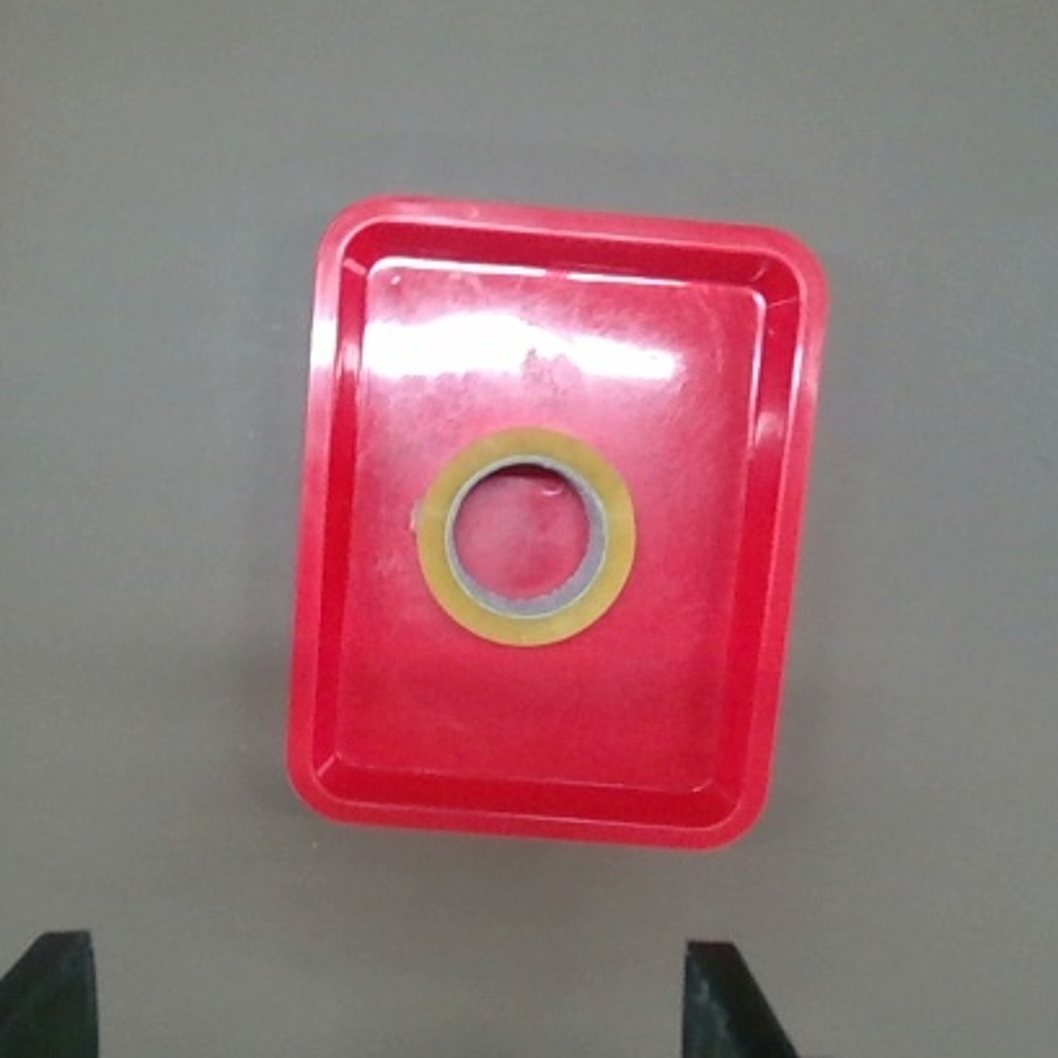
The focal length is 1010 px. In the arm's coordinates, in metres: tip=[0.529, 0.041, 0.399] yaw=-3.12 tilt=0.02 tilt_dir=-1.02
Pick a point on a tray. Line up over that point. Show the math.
Tray: pixel (513, 741)
Going straight down, the gripper lands at: (446, 635)
Offset right in the picture: about 0.038 m
Offset up in the picture: about -0.061 m
Picture right, in the arm's axes = (cos(yaw), sin(yaw)) = (cos(-3.12), sin(-3.12)) = (-1.000, -0.022)
Picture up, in the arm's axes = (-sin(yaw), cos(yaw)) = (0.022, -1.000)
Move = offset right * picture right + offset up * picture up = 0.038 * (-1.000, -0.022) + (-0.061) * (0.022, -1.000) = (-0.039, 0.060) m
Goal = tip + move = (0.529, 0.041) + (-0.039, 0.060) = (0.490, 0.101) m
Length of the move = sqrt((-0.039)^2 + 0.060^2) = 0.072 m
Lined up to begin with (within 0.02 m)? 0.072 >= 0.02, so no
